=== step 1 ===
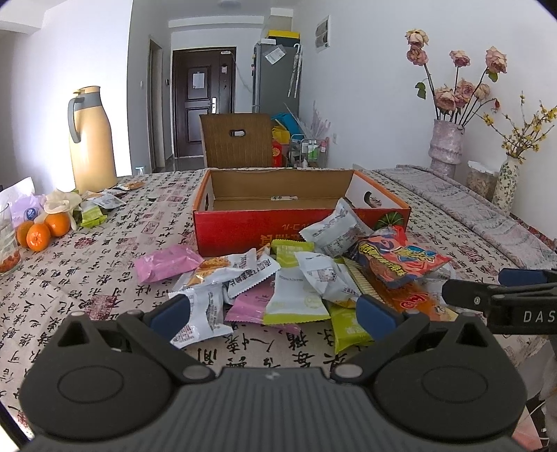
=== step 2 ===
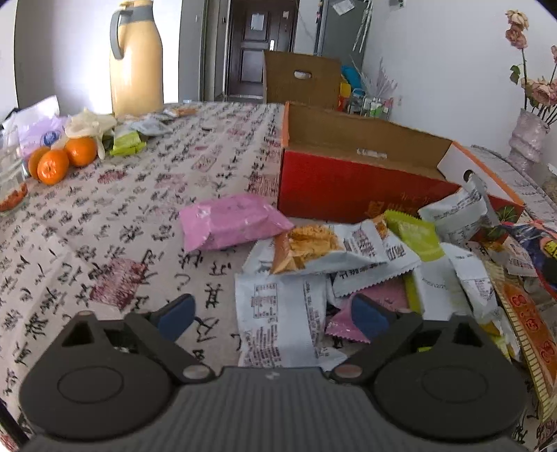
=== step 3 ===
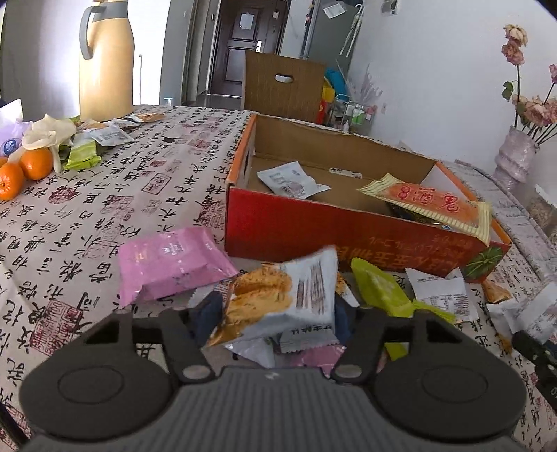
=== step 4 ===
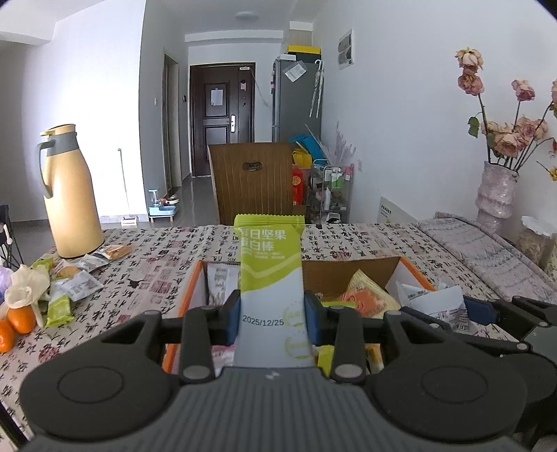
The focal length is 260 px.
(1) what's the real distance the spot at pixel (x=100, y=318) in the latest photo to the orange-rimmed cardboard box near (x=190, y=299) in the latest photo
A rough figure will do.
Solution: approx 182 millimeters
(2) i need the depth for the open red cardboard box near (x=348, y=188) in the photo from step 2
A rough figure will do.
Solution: Its depth is about 229 millimeters.
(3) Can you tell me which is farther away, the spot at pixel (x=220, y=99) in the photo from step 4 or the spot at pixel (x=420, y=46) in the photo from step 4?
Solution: The spot at pixel (x=220, y=99) in the photo from step 4, I'd say.
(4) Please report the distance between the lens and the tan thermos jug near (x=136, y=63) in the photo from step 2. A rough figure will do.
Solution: Somewhere near 437 millimeters.
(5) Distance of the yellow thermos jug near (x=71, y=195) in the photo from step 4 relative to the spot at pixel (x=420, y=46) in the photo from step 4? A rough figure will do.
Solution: My estimate is 1545 millimeters.
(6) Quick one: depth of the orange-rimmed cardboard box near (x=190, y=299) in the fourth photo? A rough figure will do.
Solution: It's about 303 millimeters away.
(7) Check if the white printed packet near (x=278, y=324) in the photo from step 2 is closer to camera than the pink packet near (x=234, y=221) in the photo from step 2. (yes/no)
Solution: yes
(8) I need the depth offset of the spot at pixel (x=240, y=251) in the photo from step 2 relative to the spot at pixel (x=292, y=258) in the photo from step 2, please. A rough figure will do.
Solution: About 54 millimeters.
